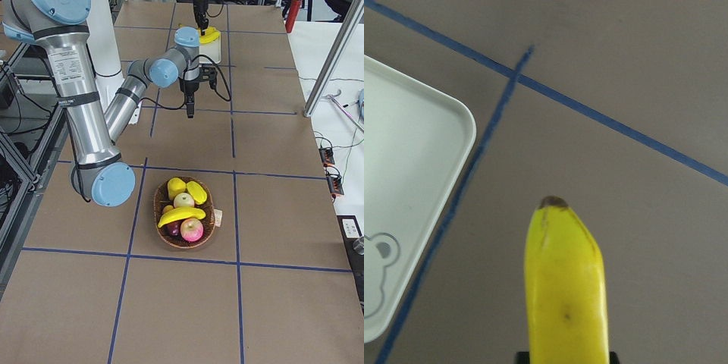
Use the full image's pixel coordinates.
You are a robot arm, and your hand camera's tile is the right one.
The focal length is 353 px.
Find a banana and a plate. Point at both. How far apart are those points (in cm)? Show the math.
Banana: pixel (569, 288), depth ~ 12.8 cm
Plate: pixel (367, 174), depth ~ 36.7 cm
Gap in the image plane ~ 19.7 cm
Depth gap = 36.7 - 12.8 = 23.9 cm
Distance = sqrt(gap in the image plane**2 + depth gap**2) = sqrt(19.7**2 + 23.9**2) = 31.0 cm
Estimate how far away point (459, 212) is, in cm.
37.3
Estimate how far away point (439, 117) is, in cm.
37.5
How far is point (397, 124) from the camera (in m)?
0.372
